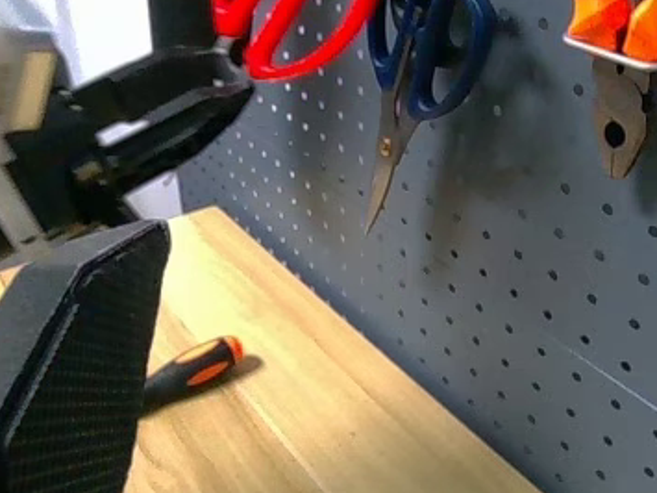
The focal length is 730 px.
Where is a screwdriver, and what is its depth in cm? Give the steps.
Location: (185, 367)
Opposite edges: (180, 352), (200, 392)
Size in the image = √((200 − 180)² + (392 − 352)²) = 45 px
Actual size ≈ 3.0 cm
Depth = focal length × actual size / size in the image = 730 × 3.0 / 45 = 48.7 cm
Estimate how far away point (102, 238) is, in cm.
8.8
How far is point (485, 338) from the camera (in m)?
0.43
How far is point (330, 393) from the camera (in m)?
0.49
